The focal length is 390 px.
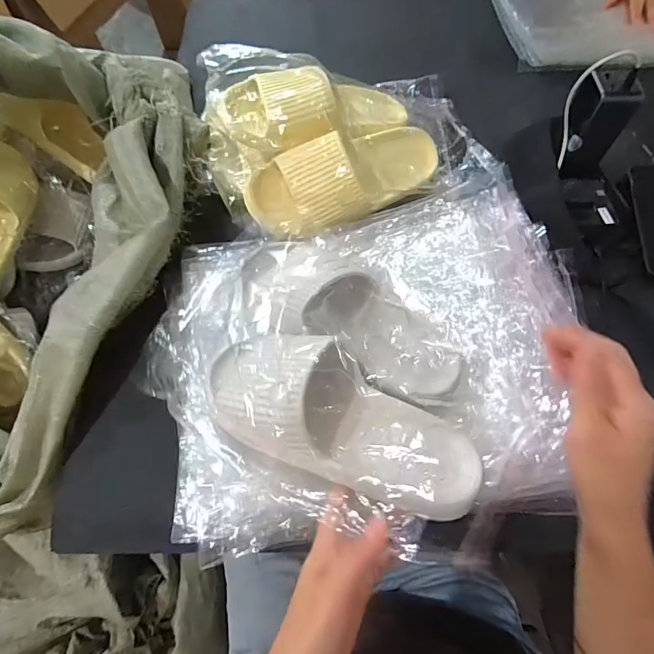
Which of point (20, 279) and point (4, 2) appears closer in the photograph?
point (20, 279)

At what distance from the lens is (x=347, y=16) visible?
2.562 feet

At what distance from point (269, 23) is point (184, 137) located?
0.448 meters

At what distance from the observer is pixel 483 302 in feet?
1.360

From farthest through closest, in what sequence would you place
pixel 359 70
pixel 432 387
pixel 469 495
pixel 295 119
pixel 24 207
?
1. pixel 359 70
2. pixel 24 207
3. pixel 295 119
4. pixel 432 387
5. pixel 469 495

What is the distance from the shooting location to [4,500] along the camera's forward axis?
39.6 centimetres

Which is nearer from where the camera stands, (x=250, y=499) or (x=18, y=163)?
(x=250, y=499)

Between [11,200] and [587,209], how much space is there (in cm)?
78.8

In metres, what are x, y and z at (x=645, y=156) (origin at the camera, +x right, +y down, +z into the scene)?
(0.440, -0.235, 0.535)

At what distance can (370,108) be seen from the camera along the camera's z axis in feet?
1.767

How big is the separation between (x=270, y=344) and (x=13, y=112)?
24.66 inches

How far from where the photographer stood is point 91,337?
407 millimetres

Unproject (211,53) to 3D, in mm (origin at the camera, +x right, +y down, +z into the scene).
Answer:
(-138, -329, 467)

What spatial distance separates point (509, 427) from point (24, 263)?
2.327ft

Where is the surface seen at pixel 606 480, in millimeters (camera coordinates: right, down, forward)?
(180, 99, 251)

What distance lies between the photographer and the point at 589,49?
65.0 centimetres

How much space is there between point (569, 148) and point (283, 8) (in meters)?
0.656

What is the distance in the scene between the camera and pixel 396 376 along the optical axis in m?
0.391

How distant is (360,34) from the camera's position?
2.485ft

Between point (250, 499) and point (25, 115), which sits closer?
point (250, 499)

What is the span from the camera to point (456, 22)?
744 mm

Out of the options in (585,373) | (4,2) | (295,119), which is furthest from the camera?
(4,2)

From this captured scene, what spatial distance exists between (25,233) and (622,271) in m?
0.829
